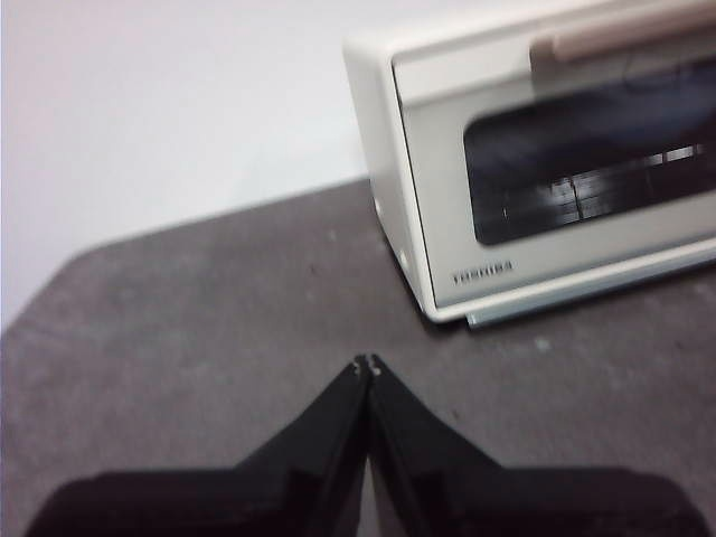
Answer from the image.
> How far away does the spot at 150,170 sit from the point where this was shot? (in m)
0.704 metres
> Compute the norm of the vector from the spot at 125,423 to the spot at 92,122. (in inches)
18.3 inches
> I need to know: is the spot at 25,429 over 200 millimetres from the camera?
yes
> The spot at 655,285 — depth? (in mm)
373 millimetres
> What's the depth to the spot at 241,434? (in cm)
32.9 centimetres
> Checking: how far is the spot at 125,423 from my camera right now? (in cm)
36.3 centimetres
